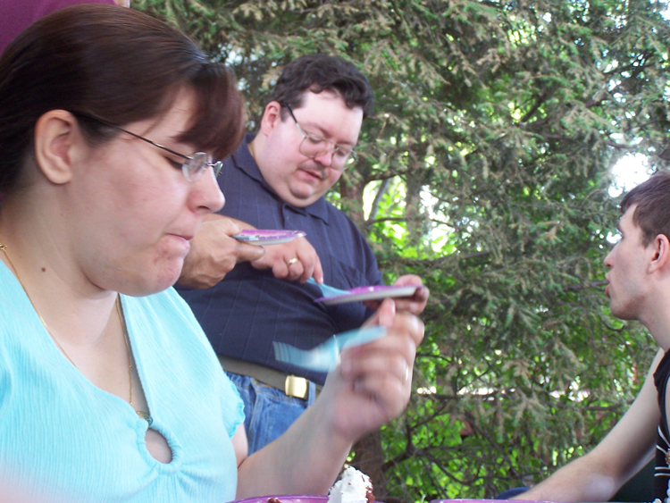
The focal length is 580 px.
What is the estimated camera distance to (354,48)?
4.06m

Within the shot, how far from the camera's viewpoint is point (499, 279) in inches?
143

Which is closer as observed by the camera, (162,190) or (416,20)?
(162,190)

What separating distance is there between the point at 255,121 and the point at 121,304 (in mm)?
2829

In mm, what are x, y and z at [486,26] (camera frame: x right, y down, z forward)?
(1011, -1503, 3875)

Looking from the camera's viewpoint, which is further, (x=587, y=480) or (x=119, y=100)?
(x=587, y=480)

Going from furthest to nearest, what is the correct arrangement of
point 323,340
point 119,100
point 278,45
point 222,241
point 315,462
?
point 278,45 > point 323,340 > point 222,241 > point 315,462 > point 119,100

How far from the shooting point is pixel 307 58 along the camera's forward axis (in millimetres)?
2631

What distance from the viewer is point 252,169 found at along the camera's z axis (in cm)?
247

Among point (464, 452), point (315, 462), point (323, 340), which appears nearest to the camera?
point (315, 462)

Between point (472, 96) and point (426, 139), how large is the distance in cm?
65

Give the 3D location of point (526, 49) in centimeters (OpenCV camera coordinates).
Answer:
(129, -136, 392)

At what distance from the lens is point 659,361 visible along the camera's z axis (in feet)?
7.23

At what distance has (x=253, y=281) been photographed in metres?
2.17

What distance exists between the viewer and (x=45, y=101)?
39.9 inches

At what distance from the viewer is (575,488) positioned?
2105 mm

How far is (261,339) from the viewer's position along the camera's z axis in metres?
2.09

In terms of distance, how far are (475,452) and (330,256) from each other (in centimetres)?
248

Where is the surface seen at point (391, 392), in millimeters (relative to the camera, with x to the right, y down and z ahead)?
(101, 251, 1032)

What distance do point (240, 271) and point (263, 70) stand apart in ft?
7.13

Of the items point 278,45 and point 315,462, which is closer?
point 315,462

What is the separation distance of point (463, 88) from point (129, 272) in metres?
3.65

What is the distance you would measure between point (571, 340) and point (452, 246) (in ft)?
3.41
